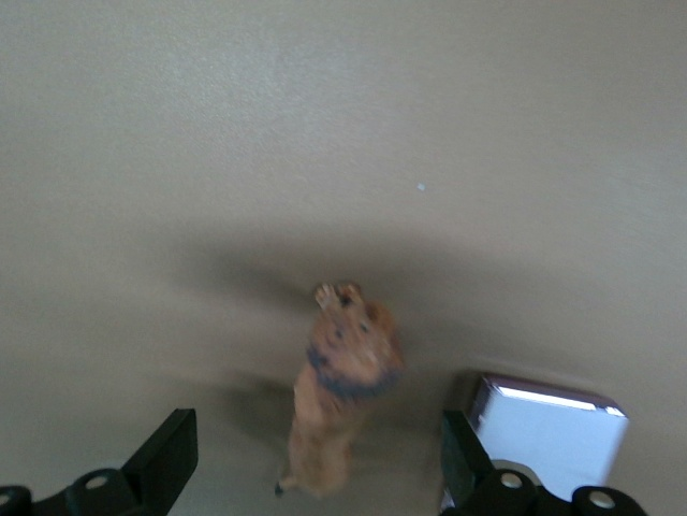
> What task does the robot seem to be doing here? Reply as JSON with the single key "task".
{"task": "approaching a small animal figurine, perhaps to pick it up"}
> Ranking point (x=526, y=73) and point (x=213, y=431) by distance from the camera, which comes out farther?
point (x=213, y=431)
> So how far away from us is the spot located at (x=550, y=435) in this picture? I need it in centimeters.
21.5
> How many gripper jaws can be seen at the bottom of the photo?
Two gripper jaws can be seen.
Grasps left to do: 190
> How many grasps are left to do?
190 grasps
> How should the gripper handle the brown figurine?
Close the jaws gently around its body, keeping clear of the object beside it.
